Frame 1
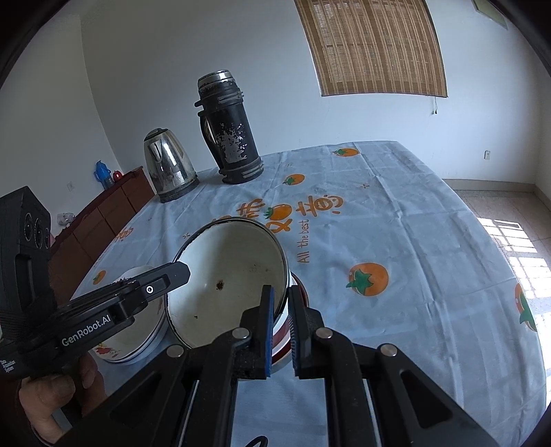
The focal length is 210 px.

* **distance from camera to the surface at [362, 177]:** 17.8 inches.
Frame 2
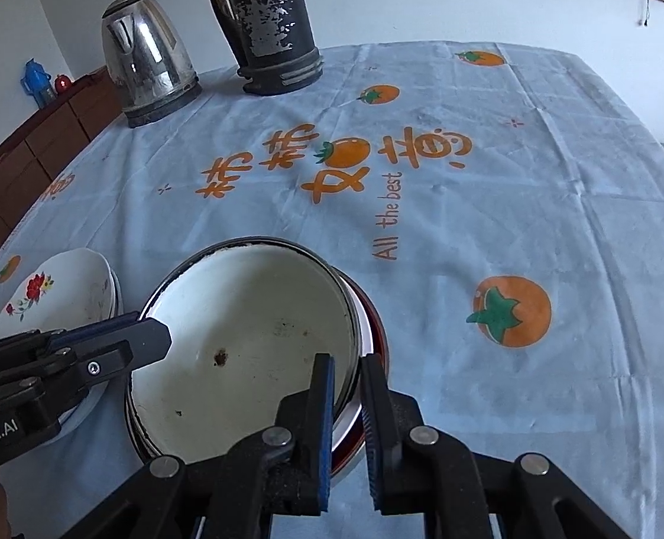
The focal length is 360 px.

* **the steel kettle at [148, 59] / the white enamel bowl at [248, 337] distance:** 22.9 inches.
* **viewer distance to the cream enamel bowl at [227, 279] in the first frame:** 7.1 inches.
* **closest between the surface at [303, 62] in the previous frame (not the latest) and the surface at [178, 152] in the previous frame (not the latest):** The surface at [178, 152] in the previous frame (not the latest).
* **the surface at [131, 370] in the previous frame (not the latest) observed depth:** 7.9 inches.
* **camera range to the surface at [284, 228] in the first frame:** 14.5 inches.
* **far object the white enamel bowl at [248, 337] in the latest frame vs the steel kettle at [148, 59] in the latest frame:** The steel kettle.
